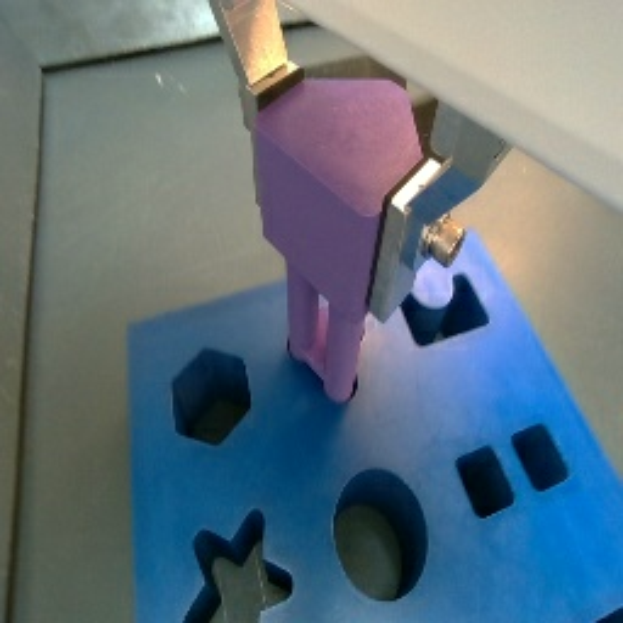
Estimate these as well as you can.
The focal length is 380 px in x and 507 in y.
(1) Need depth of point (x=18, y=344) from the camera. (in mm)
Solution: 259 mm
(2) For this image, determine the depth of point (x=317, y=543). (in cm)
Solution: 17.3 cm
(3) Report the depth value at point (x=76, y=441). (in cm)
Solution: 24.1 cm
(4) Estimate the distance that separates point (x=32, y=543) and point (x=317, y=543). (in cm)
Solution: 16.7 cm
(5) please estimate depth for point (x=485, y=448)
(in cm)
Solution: 19.7 cm
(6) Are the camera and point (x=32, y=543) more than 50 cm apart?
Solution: no
